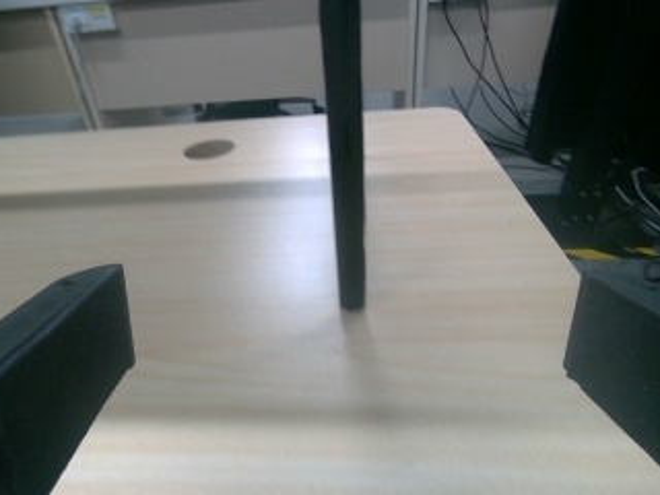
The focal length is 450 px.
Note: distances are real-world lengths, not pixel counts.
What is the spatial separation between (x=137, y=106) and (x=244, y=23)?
1.695ft

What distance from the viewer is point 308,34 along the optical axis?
1.480 m

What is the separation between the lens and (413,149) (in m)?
0.322

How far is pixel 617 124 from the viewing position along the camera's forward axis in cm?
96.7

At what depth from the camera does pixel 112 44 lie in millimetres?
1510

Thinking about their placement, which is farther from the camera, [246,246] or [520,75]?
[520,75]

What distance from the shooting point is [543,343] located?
6.53 inches

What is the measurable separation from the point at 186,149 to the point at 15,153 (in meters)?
0.164

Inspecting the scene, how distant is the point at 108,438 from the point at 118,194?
0.632 ft

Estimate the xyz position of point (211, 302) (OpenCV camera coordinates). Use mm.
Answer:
(-53, 24, 196)

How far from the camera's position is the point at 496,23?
1437mm

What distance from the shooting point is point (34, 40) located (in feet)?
4.896

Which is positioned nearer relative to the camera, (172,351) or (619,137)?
(172,351)

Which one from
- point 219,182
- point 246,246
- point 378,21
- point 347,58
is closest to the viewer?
point 347,58

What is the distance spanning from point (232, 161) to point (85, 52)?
5.140 feet

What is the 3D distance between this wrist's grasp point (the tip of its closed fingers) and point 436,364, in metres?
0.069

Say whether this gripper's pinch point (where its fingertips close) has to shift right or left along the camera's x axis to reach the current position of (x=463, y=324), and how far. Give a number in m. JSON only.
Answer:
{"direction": "right", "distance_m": 0.049}

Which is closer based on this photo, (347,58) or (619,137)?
(347,58)

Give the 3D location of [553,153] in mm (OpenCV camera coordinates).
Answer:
(525, -221, 1082)

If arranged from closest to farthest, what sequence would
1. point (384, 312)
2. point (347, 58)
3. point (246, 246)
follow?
point (347, 58)
point (384, 312)
point (246, 246)

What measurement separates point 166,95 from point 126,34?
9.13 inches

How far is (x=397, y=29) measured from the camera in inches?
56.93

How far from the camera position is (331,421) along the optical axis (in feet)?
0.470

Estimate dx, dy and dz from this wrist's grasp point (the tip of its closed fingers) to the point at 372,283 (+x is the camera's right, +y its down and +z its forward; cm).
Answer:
(1.6, 0.9, 8.8)

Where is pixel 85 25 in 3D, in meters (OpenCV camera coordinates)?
(-0.828, -0.752, 1.466)

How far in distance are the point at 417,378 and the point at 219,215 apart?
0.155 metres

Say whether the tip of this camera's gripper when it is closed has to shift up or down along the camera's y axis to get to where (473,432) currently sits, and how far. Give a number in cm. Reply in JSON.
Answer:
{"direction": "down", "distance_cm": 4.9}
